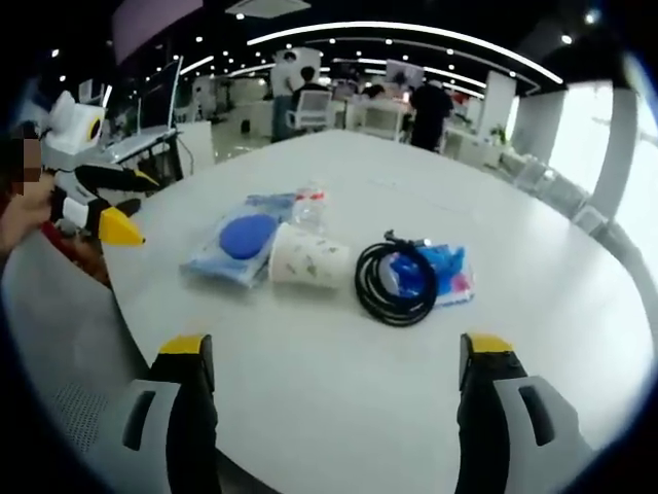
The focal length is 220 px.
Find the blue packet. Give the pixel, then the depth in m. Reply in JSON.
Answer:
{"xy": [442, 273], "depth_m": 0.271}

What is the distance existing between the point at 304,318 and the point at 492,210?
576 mm

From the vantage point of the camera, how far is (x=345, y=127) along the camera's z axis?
3.331 m

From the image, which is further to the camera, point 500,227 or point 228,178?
point 228,178

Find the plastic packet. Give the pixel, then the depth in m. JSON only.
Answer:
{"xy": [239, 247], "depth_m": 0.280}

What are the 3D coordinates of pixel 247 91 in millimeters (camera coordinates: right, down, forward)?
(-1922, -3357, 3699)

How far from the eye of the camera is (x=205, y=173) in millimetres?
525

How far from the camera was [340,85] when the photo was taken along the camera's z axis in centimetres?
286.6

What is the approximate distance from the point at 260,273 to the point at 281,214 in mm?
125

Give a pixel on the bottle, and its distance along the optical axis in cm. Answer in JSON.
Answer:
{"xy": [306, 204], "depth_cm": 31.2}

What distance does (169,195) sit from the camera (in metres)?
0.425

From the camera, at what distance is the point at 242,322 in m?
0.210

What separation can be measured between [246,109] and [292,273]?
503.0cm

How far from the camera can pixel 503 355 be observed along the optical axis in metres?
0.064

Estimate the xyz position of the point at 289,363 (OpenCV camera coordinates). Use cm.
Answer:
(-4.2, 11.5, 18.2)

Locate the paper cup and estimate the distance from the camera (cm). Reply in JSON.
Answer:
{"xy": [306, 257], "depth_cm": 22.4}

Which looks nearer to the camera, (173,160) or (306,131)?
(173,160)

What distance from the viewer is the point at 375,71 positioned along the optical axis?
3.909 metres

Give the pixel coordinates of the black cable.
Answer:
(396, 283)

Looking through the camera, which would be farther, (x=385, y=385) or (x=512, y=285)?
(x=512, y=285)

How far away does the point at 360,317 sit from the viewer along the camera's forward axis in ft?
0.755

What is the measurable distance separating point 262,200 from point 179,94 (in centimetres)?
525.6
